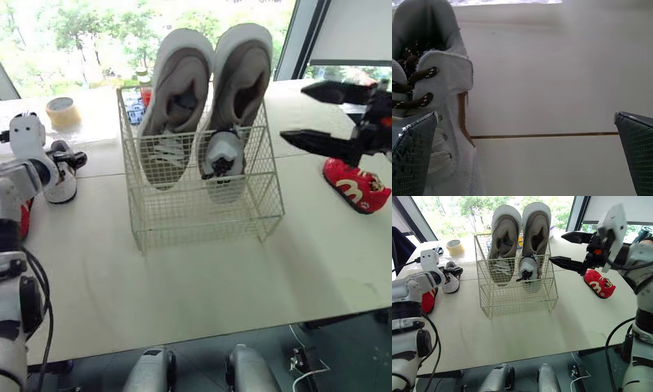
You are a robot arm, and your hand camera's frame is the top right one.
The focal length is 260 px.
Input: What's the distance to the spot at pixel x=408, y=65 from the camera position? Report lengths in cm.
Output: 15.2
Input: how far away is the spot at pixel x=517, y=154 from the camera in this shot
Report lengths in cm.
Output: 19.2
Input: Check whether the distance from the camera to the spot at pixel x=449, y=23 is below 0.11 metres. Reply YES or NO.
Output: NO
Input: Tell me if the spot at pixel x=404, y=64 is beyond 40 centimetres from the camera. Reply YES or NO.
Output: NO
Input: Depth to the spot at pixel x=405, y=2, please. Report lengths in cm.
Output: 15.6
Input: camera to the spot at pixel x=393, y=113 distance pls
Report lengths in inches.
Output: 5.4
